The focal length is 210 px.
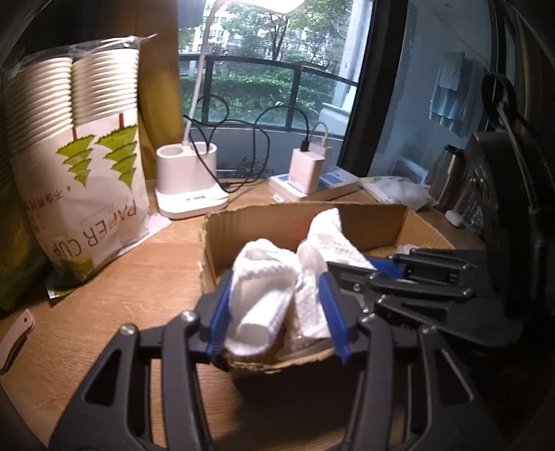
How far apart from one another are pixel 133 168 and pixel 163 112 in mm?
136

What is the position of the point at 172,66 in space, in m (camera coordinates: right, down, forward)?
(-0.143, -0.220, 0.210)

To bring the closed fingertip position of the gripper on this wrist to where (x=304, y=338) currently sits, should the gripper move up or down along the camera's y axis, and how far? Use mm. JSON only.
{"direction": "down", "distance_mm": 37}

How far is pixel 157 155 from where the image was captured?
25.0 cm

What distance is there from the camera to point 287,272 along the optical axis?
125mm

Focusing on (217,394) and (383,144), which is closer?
(217,394)

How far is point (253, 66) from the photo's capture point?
1.425 ft

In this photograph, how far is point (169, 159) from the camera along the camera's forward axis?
0.250m

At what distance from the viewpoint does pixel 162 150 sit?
261mm

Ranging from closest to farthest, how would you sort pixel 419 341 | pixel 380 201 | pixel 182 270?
pixel 419 341, pixel 182 270, pixel 380 201

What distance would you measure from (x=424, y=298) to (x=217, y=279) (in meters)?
0.169

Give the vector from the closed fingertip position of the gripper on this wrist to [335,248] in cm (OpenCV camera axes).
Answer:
(4.8, -1.5, 3.3)

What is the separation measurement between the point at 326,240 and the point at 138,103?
0.322m

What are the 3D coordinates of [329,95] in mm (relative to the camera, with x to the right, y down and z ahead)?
(158, -376, 530)

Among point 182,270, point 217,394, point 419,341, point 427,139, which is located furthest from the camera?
point 427,139

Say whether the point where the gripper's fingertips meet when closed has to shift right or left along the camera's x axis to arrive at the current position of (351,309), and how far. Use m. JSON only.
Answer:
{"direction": "right", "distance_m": 0.034}

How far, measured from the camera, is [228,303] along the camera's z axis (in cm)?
9.5

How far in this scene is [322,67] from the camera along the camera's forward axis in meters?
0.474

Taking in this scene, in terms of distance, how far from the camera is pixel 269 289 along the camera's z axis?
4.43 inches

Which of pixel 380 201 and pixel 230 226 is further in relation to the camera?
pixel 380 201

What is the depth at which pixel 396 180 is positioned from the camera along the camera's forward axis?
417 mm

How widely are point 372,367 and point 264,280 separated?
0.071 m

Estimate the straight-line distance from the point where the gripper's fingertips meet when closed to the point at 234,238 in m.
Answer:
0.075

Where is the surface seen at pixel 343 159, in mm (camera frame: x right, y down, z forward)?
(188, -176, 547)

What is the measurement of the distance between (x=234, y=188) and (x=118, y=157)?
0.683ft

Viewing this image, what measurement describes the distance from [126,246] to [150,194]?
0.385 ft

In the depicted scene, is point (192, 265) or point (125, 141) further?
point (192, 265)
